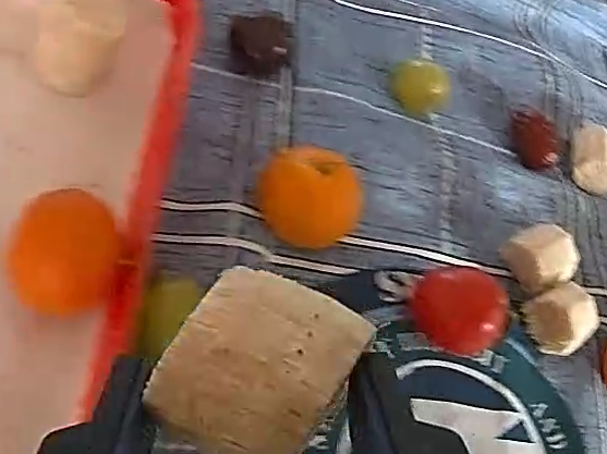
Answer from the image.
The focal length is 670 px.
Suppose the camera were aimed squarely at the orange located at <311, 189>. Which way, left or right, should it pan to center the red cherry tomato located at <461, 308>? -> right
Suppose the red cherry tomato located at <461, 308> is pushed on its left side, camera view. Does it slide toward the orange located at <311, 189>? -> no
